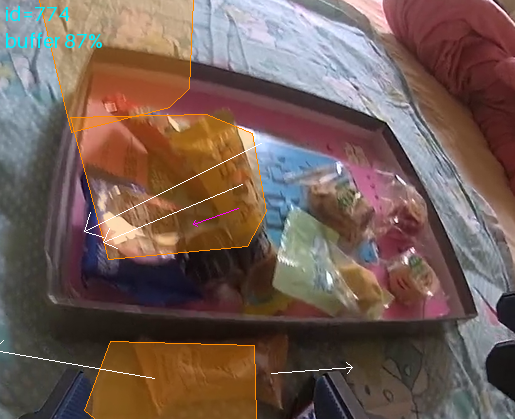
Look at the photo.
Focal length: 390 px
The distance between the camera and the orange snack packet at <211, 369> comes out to 0.16 m.
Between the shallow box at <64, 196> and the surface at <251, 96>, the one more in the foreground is the shallow box at <64, 196>.
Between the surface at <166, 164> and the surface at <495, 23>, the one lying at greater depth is the surface at <495, 23>.
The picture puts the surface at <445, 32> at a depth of 0.70 m.
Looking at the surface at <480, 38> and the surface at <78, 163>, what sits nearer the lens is the surface at <78, 163>.
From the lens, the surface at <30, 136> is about 0.22 m away.
